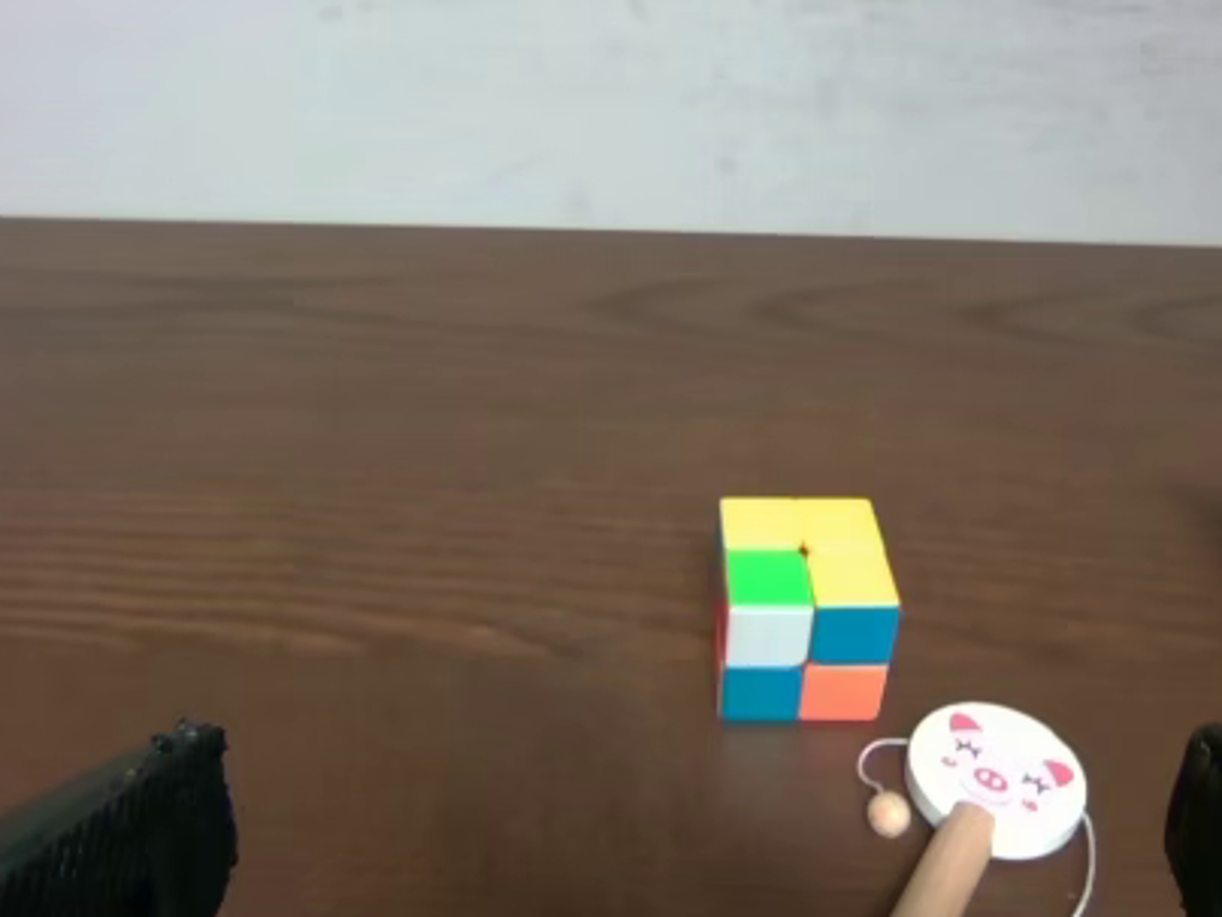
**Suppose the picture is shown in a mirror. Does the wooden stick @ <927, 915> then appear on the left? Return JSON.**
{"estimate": "yes"}

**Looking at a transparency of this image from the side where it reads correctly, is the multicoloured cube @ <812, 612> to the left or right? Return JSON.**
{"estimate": "right"}

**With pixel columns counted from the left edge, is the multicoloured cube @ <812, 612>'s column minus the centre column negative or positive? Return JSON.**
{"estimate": "positive"}

